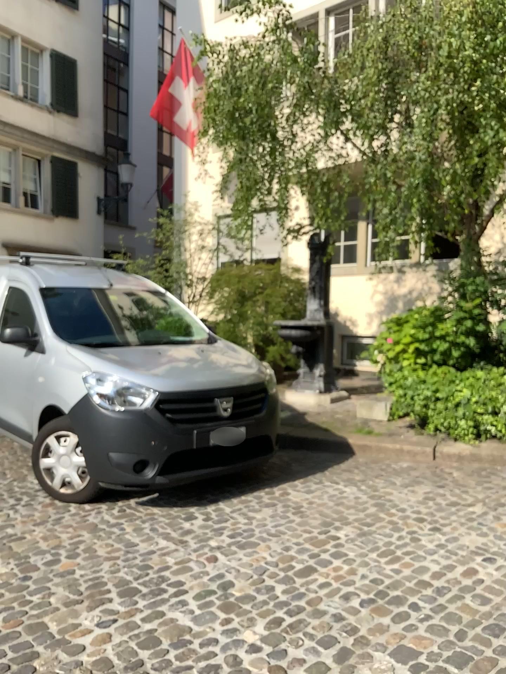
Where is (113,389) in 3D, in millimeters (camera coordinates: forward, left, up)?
(3758, 937, -364)

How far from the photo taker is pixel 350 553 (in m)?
3.00

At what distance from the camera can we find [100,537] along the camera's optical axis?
127 inches

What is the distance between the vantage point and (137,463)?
11.9ft

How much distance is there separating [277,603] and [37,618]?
104cm

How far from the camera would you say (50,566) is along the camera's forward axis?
9.47ft

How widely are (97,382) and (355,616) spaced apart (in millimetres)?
2163

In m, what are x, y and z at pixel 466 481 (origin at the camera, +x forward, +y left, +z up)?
(4.25, -1.60, -1.11)

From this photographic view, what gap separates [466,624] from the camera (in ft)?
7.72

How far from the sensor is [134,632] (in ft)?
7.61

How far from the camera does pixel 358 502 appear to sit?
375 cm

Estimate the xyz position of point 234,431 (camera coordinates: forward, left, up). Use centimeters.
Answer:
(423, 15, -73)

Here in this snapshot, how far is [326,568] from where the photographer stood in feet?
9.28

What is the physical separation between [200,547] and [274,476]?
4.48ft

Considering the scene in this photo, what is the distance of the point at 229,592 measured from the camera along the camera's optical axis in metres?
2.62
